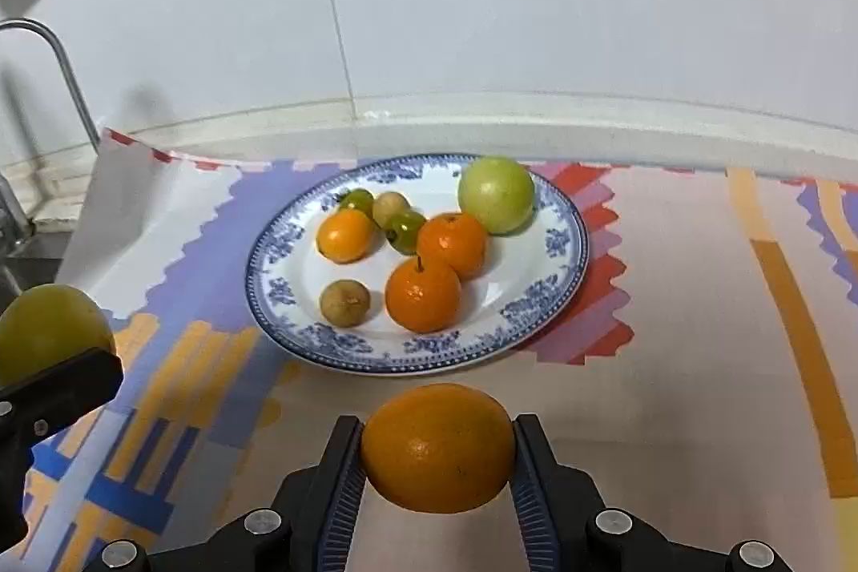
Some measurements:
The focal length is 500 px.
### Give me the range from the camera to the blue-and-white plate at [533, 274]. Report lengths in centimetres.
around 28.0 centimetres

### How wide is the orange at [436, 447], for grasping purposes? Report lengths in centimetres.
around 3.3 centimetres

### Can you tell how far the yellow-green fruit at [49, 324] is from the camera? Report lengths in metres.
around 0.118 metres

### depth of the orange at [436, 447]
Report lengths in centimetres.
around 9.8 centimetres

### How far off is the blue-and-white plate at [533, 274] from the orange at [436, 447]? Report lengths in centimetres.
around 19.5 centimetres

